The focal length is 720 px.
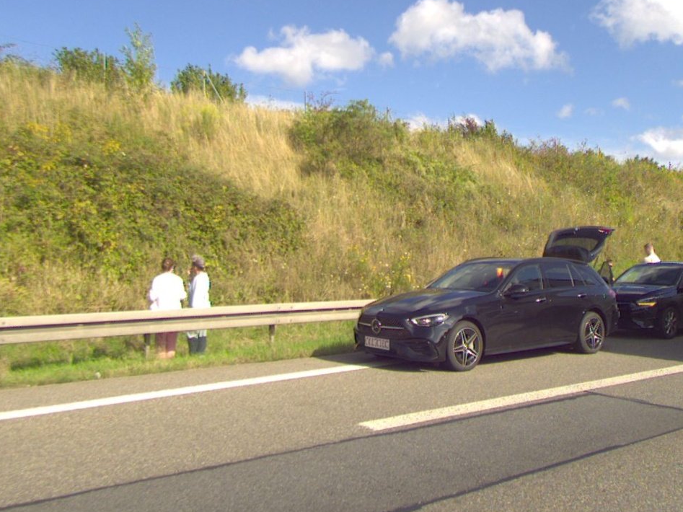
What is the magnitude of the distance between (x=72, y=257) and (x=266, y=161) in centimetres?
907

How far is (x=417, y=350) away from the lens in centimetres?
914

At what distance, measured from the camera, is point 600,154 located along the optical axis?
125 ft

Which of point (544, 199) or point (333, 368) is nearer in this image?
point (333, 368)

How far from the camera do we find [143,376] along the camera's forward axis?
8.74 m

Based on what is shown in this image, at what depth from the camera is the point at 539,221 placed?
25.4m

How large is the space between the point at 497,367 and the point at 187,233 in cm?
805

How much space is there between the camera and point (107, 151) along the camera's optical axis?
51.1ft

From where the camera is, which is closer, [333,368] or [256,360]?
[333,368]

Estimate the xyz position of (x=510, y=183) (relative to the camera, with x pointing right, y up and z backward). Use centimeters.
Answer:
(693, 285, -2878)

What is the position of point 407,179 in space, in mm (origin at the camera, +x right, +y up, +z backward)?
(2214, 2472, -23731)

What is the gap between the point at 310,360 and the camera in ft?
33.0

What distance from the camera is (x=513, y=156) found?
31.9 meters

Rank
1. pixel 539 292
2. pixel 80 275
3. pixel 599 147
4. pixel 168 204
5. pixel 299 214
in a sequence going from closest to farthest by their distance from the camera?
pixel 539 292, pixel 80 275, pixel 168 204, pixel 299 214, pixel 599 147

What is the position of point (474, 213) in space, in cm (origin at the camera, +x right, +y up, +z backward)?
(452, 139, -2383)

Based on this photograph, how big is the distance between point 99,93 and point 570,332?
1606 centimetres

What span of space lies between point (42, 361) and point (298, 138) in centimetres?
1563

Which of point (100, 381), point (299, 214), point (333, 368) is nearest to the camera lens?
point (100, 381)

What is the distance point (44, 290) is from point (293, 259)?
17.8ft

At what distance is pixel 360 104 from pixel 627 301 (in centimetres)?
1256

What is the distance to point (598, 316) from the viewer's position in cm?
1110

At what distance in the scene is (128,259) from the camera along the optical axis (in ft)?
46.1

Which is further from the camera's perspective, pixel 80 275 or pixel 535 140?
pixel 535 140
